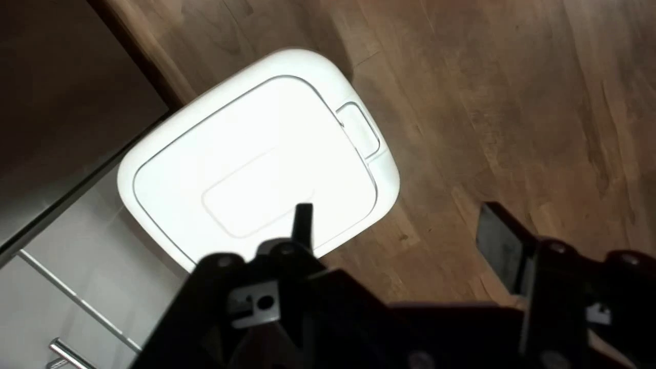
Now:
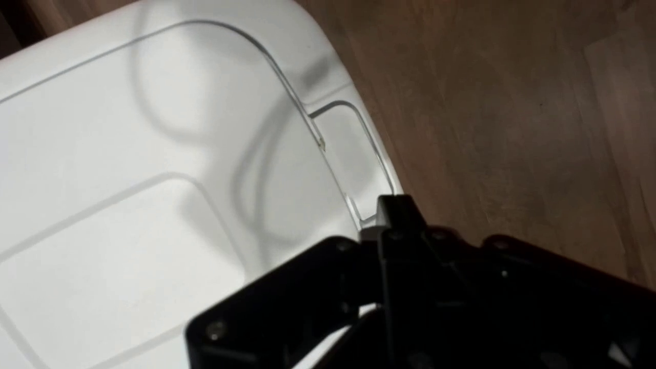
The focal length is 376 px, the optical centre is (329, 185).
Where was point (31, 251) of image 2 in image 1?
[217, 189]
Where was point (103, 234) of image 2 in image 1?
[246, 178]
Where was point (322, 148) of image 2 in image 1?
[342, 126]
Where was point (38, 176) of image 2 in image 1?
[215, 156]
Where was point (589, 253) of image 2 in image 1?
[557, 145]
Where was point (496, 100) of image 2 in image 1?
[478, 28]
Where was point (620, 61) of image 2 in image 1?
out of view
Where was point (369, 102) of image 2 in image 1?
[373, 43]
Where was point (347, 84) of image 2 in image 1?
[352, 93]
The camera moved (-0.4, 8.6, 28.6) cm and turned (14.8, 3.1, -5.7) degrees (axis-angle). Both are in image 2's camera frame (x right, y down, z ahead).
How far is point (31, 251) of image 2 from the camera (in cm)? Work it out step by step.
Match in image 1: (217, 189)
Lens distortion: small
Corrected for the turn = (217, 189) rotated by (-14.8, -3.1, 5.7) degrees = (185, 276)
Parallax in x = 185 - 31 = 154 px
Pixels from centre = 185 - 329 = -144 px
Depth = (focal length * move right - pixels from centre * move ahead) / parallax = (376 * (-0.4) - (-144) * 28.6) / 154 = (-150.4 - (-4118.4)) / 154 = 3968 / 154 = 25.8 cm
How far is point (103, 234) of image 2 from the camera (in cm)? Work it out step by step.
Match in image 1: (246, 178)
Lens distortion: small
Corrected for the turn = (246, 178) rotated by (-14.8, -3.1, 5.7) degrees = (218, 268)
Parallax in x = 218 - 103 = 115 px
Pixels from centre = 218 - 329 = -111 px
Depth = (focal length * move right - pixels from centre * move ahead) / parallax = (376 * (-0.4) - (-111) * 28.6) / 115 = (-150.4 - (-3174.6)) / 115 = 3024.2 / 115 = 26.3 cm
